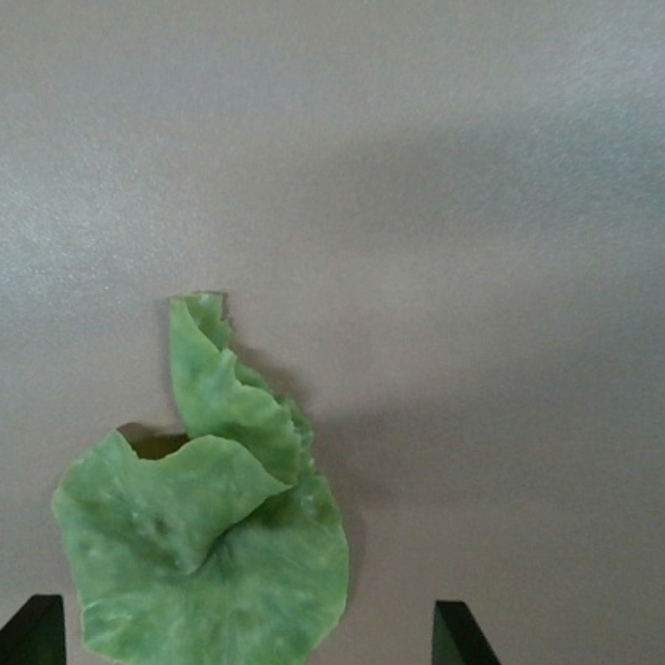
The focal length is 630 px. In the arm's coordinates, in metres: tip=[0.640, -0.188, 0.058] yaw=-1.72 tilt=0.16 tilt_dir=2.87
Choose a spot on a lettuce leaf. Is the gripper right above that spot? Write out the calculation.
Lettuce leaf: at (205, 546)
Spot straight below the gripper: (262, 535)
Gap right in the picture ≈ -0.020 m
Gap up in the picture ≈ -0.003 m
Picture right, in the arm's axes = (cos(yaw), sin(yaw)) = (cos(-1.72), sin(-1.72)) = (-0.149, -0.989)
Picture up, in the arm's axes = (-sin(yaw), cos(yaw)) = (0.989, -0.149)
Move = gap right · picture right + gap up · picture up = -0.020 · (-0.149, -0.989) + (-0.003) · (0.989, -0.149) = (0.000, 0.020) m
New position = tip + move = (0.640, -0.188) + (0.000, 0.020) = (0.640, -0.168) m
Length of the move = √(0.000² + 0.020²) = 0.02000 m
Lined up (within 0.02 m)? 0.02000 ≥ 0.02, so no
